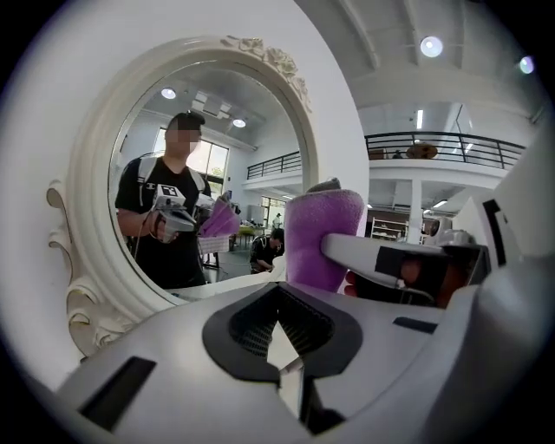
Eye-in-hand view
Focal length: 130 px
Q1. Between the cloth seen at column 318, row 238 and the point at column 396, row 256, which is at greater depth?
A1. The cloth seen at column 318, row 238

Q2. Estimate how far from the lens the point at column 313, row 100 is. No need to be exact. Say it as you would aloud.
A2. Thirty-three centimetres

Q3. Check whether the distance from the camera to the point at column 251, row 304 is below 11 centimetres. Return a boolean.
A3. True

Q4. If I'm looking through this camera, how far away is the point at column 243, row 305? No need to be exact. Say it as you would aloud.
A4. Seven centimetres

